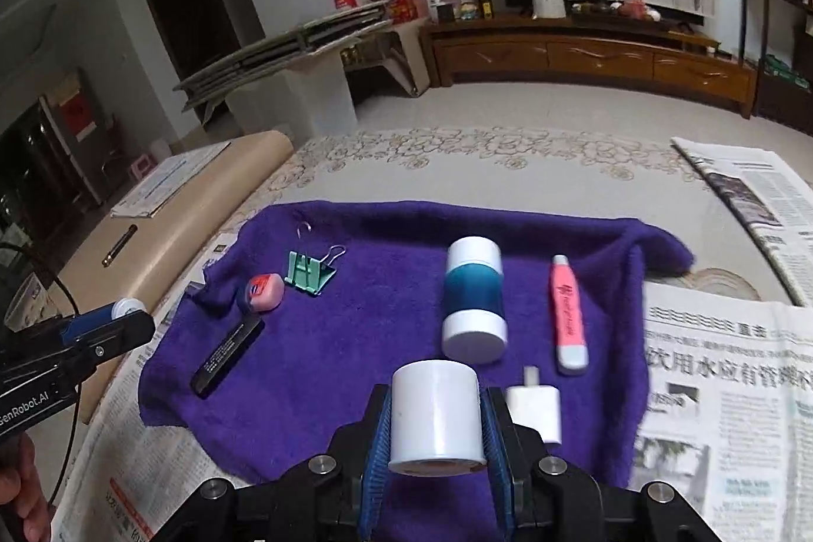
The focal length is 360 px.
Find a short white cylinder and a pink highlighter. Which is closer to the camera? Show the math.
Short white cylinder: at (435, 395), depth ≈ 10.2 cm
Pink highlighter: at (569, 321), depth ≈ 20.4 cm
Compare the depths: 10.2 < 20.4
Answer: short white cylinder
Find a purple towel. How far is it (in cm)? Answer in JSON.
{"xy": [310, 371], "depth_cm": 23.1}
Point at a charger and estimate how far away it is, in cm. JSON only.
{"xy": [533, 403], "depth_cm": 16.3}
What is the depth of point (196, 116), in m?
2.68
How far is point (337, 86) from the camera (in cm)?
136.9
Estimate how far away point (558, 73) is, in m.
1.55
